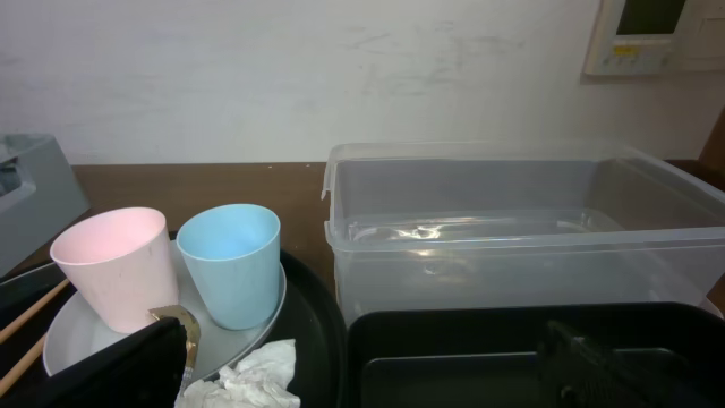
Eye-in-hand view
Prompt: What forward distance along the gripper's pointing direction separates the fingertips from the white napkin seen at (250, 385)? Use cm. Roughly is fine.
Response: 9cm

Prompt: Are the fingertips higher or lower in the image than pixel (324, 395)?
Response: higher

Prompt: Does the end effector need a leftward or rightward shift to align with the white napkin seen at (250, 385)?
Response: left

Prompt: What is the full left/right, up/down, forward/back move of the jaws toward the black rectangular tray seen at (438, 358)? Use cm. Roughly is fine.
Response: right by 6cm; down by 16cm; forward by 14cm

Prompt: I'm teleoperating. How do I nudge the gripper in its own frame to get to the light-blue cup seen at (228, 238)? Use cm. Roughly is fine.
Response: left by 12cm; down by 9cm; forward by 21cm

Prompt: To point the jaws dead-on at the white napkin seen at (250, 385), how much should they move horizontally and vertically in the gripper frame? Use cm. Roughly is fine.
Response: left by 7cm; down by 13cm

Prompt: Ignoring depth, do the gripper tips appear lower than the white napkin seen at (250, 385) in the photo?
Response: no

